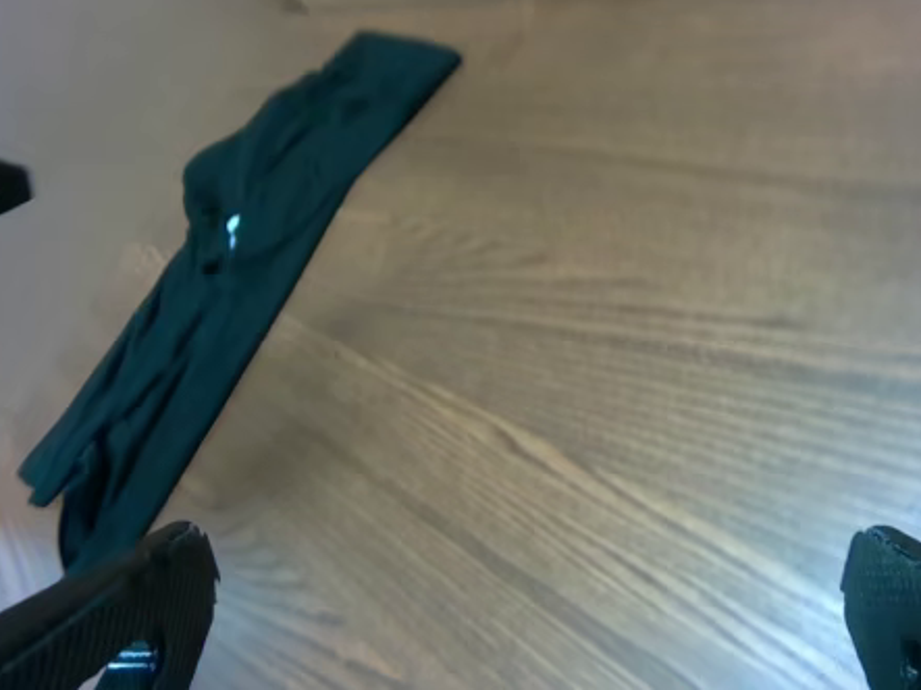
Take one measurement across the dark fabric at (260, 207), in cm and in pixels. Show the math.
Real size ≈ 57.7 cm
Edge pixels: (62, 505), (376, 35)
Size in pixels = √((376 - 62)² + (505 - 35)²) = 565 px
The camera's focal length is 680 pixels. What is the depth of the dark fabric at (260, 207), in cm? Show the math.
Distance from the camera = focal length × real size / size in pixels = 680 × 57.7 / 565 = 69.4 cm
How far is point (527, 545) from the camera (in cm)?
39.9
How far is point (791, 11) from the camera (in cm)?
47.7
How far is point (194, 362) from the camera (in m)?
0.659
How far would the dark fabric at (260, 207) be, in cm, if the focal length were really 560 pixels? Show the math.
Distance from the camera = focal length × real size / size in pixels = 560 × 57.7 / 565 = 57.2 cm
